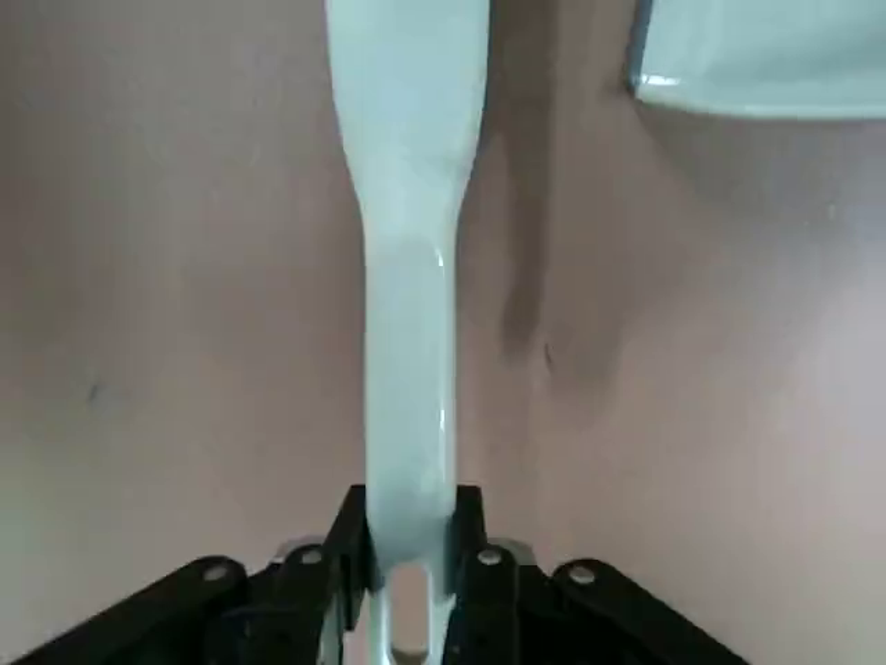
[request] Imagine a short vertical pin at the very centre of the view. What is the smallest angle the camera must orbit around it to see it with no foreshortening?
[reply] 68°
